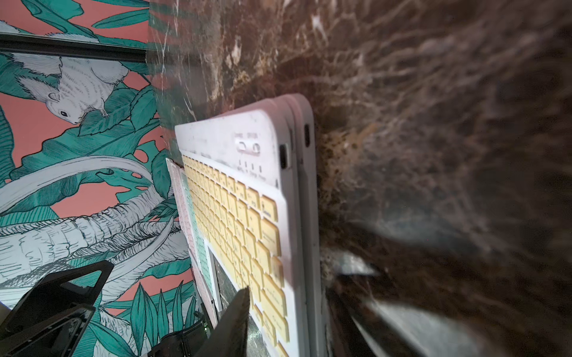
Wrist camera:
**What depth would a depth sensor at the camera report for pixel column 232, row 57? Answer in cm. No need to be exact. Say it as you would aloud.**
fourteen centimetres

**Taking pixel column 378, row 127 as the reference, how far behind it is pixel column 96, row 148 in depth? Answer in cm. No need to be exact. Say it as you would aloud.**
fifty-four centimetres

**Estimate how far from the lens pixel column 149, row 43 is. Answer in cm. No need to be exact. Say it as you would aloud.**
forty-five centimetres

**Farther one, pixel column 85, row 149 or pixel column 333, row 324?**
pixel column 85, row 149

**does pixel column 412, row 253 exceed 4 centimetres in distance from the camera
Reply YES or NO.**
YES

